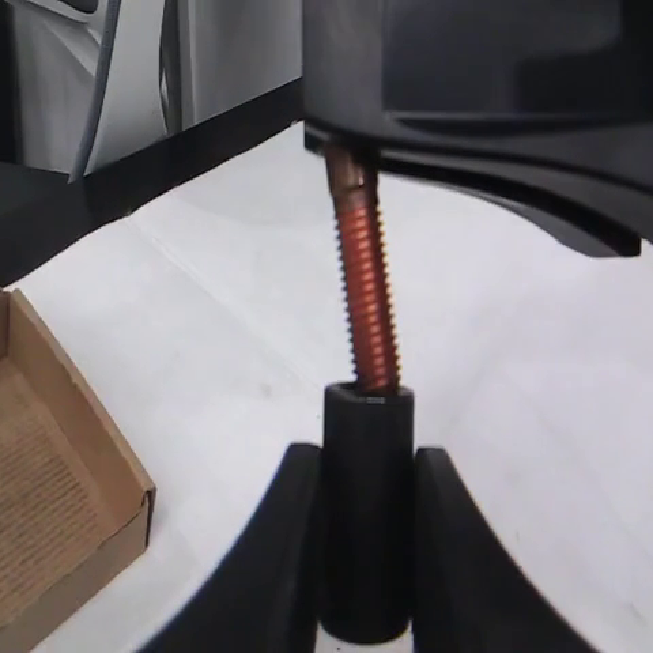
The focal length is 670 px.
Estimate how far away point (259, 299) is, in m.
0.41
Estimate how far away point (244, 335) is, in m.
0.39
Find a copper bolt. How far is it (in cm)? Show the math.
Location: (351, 180)
Opposite edges: (349, 153), (381, 393)
Span in pixels = √((381 - 349)² + (393 - 153)²) = 242 px
True span ≈ 3.9 cm
Depth = focal length × true span / span in pixels = 670 × 3.9 / 242 = 10.8 cm
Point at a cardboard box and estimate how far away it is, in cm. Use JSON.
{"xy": [40, 493], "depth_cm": 30.4}
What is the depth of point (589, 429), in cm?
39.2
